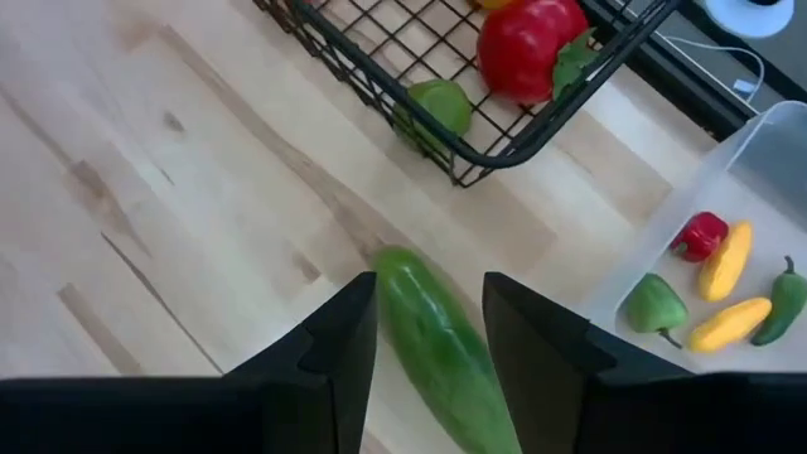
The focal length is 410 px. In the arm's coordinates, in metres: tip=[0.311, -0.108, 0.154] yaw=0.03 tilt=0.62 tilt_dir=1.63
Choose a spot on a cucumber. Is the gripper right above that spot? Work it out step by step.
Cucumber: pixel (435, 347)
Going straight down, the gripper lands at: (423, 313)
Error right in the image ≈ 0.006 m
Error up in the image ≈ -0.018 m
Image right, in the arm's axes = (cos(yaw), sin(yaw)) = (cos(0.03), sin(0.03)) = (1.000, 0.030)
Image up, in the arm's axes = (-sin(yaw), cos(yaw)) = (-0.030, 1.000)
Move = error right * image right + error up * image up = 0.006 * (1.000, 0.030) + (-0.018) * (-0.030, 1.000) = (0.007, -0.018) m
New position = tip + move = (0.311, -0.108) + (0.007, -0.018) = (0.318, -0.126) m
Distance to move = sqrt(0.007^2 + (-0.018)^2) = 0.019 m
Lined up (within 0.02 m)? 0.019 < 0.02, so yes
